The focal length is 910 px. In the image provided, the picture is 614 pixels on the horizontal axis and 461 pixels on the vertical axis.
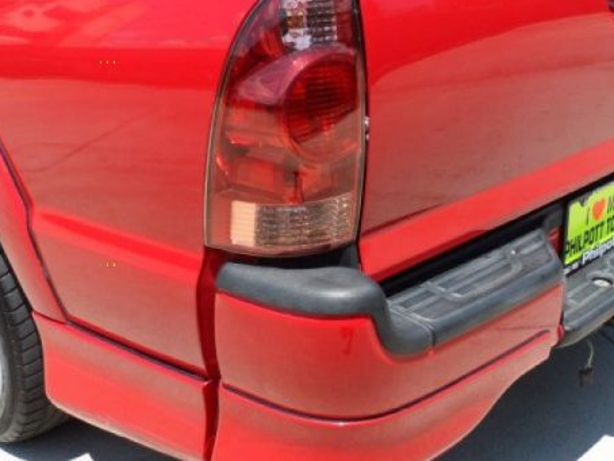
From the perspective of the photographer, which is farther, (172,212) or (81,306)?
(81,306)

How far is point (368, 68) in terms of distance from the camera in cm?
164

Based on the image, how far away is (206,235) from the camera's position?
171cm

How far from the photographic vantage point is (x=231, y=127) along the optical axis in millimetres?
1622

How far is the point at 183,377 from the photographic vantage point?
186 cm

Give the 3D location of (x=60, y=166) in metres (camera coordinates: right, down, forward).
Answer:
(-0.52, -0.14, 1.98)

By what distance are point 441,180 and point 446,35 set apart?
302 mm

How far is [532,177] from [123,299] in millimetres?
978

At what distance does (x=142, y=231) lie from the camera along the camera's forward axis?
1.84 meters

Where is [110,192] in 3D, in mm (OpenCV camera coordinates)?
(-397, -78, 1884)

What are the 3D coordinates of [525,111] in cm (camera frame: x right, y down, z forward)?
(49, -27, 203)

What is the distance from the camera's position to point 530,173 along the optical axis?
214 centimetres

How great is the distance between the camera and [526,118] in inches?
80.3

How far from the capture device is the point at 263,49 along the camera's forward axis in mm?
1578

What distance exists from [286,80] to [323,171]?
0.59 feet

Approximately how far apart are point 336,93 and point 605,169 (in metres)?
1.08

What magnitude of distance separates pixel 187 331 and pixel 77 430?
3.82 ft

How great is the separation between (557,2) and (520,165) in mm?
379

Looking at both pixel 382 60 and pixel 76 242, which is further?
pixel 76 242

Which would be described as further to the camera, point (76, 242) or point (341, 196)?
point (76, 242)

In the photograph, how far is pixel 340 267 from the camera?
1719 millimetres
